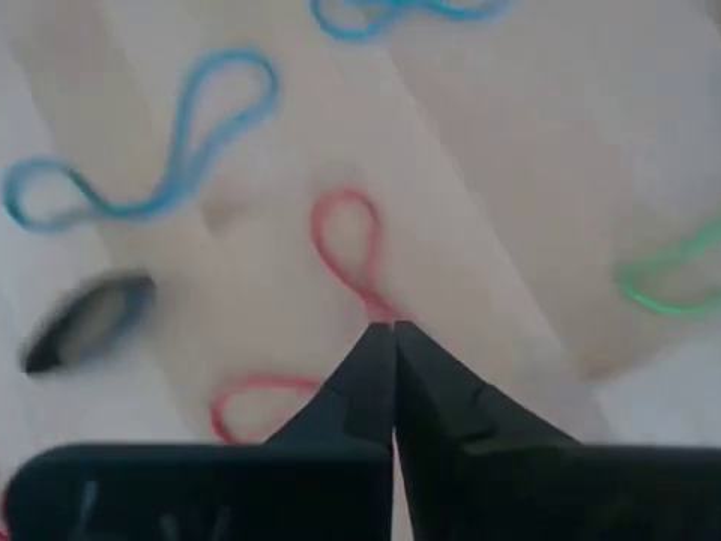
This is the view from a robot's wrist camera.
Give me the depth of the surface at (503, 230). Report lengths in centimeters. 17.3
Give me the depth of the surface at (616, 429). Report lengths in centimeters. 16.4
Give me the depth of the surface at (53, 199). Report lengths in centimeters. 21.0
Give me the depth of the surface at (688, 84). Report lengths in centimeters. 16.3
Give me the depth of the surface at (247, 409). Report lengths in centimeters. 18.9
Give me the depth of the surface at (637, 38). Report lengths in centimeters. 16.7
